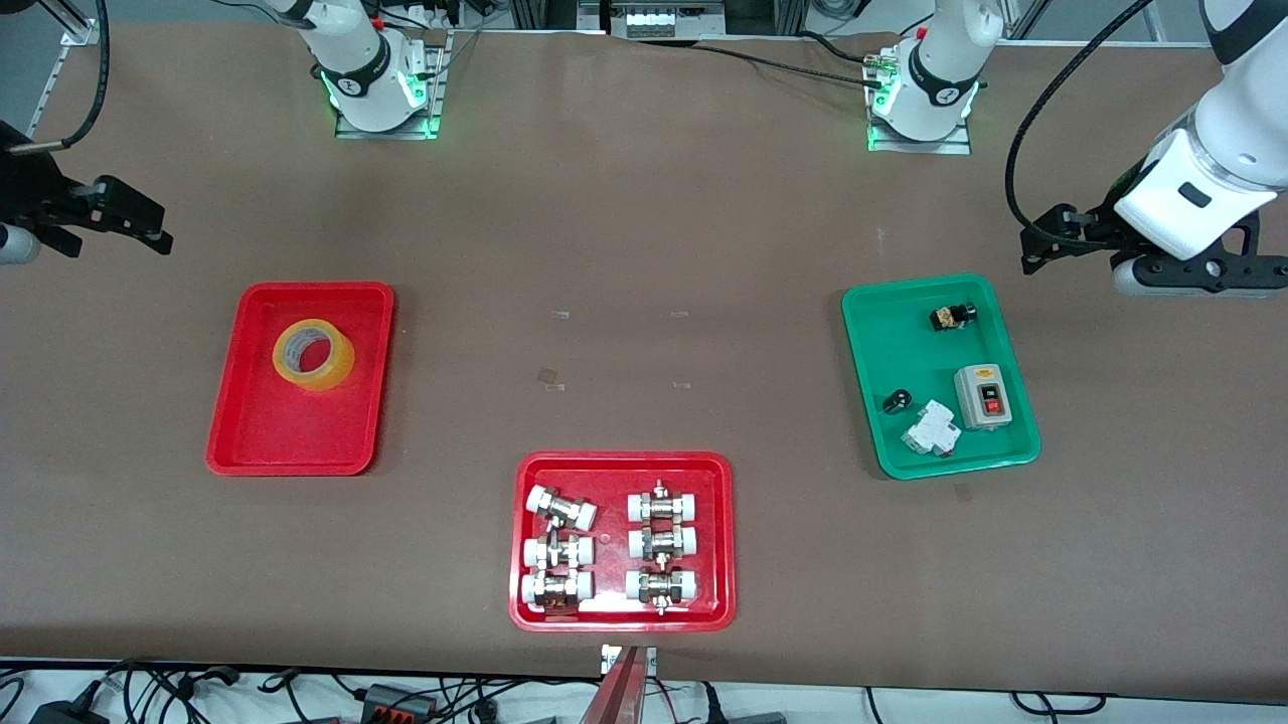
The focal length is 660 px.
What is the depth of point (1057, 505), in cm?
103.8
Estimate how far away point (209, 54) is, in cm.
131.9
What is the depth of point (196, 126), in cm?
127.4
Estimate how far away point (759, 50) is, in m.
1.32
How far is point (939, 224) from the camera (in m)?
1.20
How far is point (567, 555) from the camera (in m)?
0.97
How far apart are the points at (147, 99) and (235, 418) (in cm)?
71.4
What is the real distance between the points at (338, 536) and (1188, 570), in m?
1.31
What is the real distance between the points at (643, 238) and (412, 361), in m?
0.46
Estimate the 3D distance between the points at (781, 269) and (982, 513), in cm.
51.4
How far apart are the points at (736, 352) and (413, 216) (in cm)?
64.2
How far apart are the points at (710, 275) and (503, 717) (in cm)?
77.7
